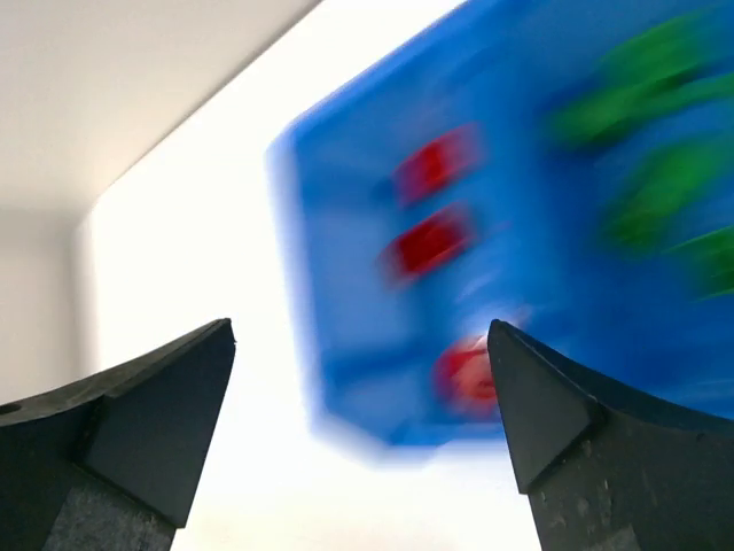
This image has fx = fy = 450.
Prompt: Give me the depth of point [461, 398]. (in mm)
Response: 327 millimetres.

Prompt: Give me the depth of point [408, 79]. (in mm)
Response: 268 millimetres.

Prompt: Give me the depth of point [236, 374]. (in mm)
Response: 538 millimetres.

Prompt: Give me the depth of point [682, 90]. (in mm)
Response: 254 millimetres.

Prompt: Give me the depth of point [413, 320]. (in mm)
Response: 366 millimetres.

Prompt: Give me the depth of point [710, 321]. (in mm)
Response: 246 millimetres.

